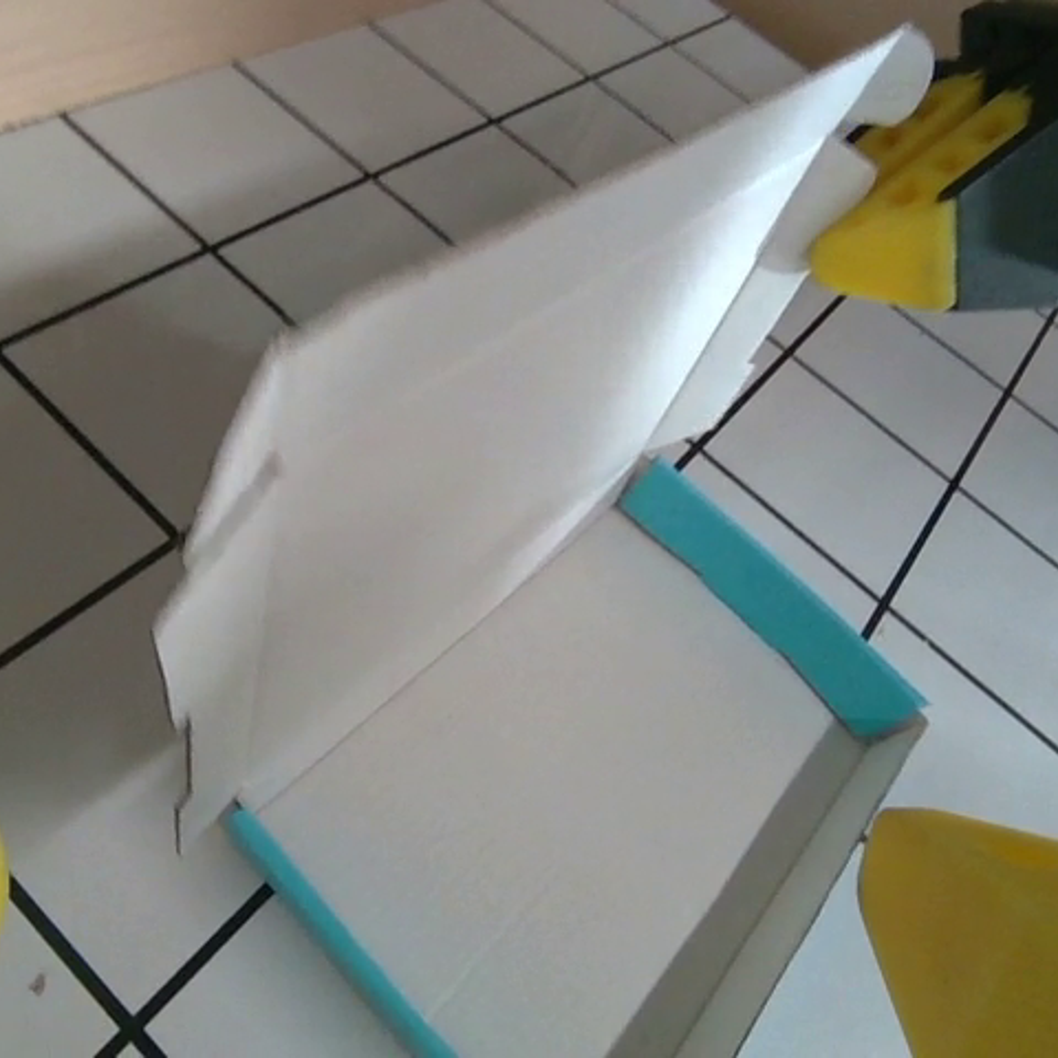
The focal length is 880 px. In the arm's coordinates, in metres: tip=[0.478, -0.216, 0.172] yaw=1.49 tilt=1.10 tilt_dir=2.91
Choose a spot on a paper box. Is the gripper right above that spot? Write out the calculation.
Paper box: pixel (558, 759)
Spot straight below the gripper: (256, 1021)
Offset right in the picture ≈ 0.089 m
Offset up in the picture ≈ 0.078 m
Picture right, in the arm's axes = (cos(yaw), sin(yaw)) = (cos(1.49), sin(1.49)) = (0.081, 0.997)
Picture up, in the arm's axes = (-sin(yaw), cos(yaw)) = (-0.997, 0.081)
Move = offset right × picture right + offset up × picture up = 0.089 × (0.081, 0.997) + 0.078 × (-0.997, 0.081) = (-0.071, 0.095) m
New position = tip + move = (0.478, -0.216) + (-0.071, 0.095) = (0.407, -0.121) m
Distance to move = √((-0.071)² + 0.095²) = 0.119 m
Lined up (within 0.02 m)? 0.119 ≥ 0.02, so no
